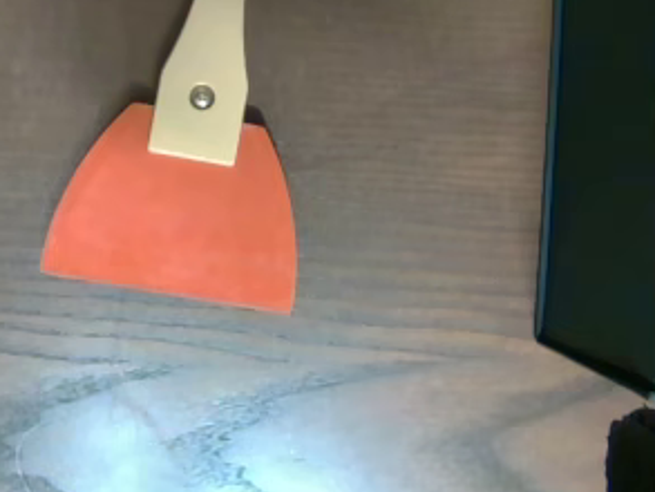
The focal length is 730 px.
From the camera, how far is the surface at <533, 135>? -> 31.2 centimeters.
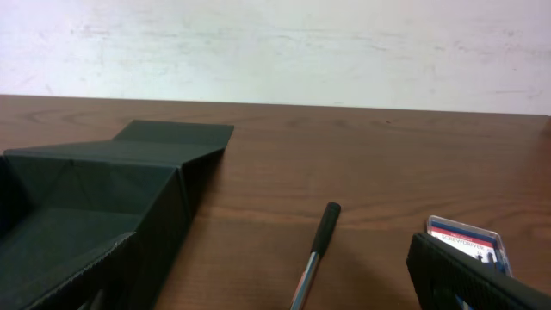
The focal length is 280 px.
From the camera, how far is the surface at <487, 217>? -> 34.2 centimeters.
